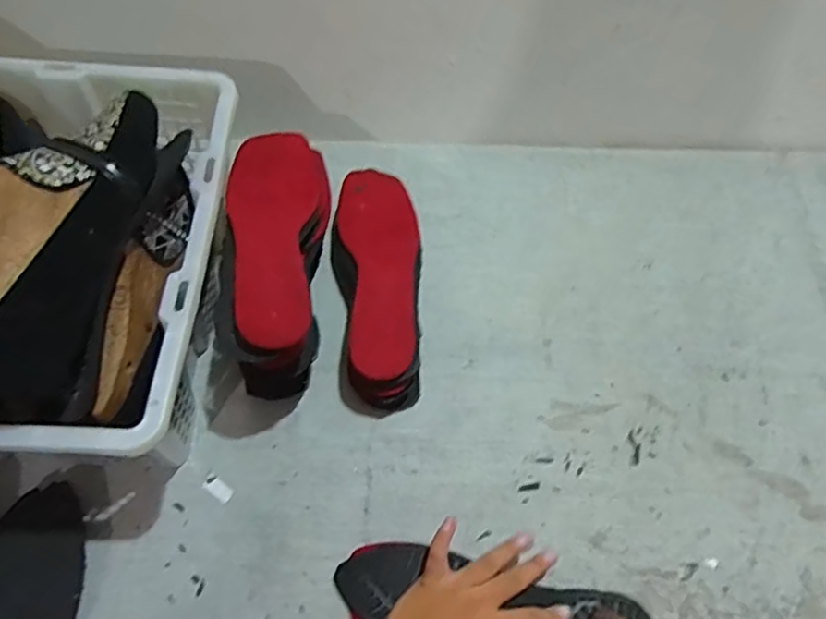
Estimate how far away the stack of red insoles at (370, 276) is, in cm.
62.3
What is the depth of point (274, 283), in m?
0.53
